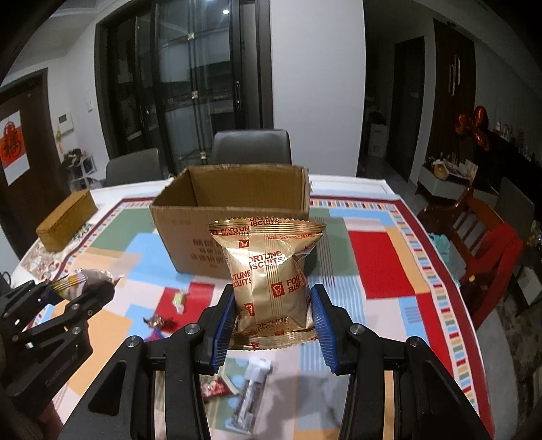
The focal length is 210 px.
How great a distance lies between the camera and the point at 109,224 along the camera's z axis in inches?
20.15

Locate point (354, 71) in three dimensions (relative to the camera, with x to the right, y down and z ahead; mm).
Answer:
(503, -1009, 937)

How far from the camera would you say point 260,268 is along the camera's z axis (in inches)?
3.94

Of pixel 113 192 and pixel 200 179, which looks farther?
pixel 113 192

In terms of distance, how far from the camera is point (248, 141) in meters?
0.893

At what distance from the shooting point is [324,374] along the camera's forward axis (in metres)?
0.221

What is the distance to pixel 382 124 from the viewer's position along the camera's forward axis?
9.129ft

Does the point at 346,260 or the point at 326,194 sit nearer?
the point at 346,260

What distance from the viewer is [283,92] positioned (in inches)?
43.10

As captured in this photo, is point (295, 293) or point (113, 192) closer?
point (295, 293)

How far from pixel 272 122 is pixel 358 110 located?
22.64 inches

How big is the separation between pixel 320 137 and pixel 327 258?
112.9 cm

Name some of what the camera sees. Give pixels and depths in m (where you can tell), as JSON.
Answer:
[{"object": "red wooden chair", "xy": [488, 250]}, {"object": "grey stick pack", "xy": [250, 392], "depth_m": 0.195}]

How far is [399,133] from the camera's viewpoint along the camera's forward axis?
247.1cm

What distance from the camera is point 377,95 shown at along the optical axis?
2.698 metres

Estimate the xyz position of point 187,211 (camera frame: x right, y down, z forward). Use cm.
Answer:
(-11.5, -3.0, 26.2)

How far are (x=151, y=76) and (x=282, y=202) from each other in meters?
1.727

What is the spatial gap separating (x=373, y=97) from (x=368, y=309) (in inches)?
150.32
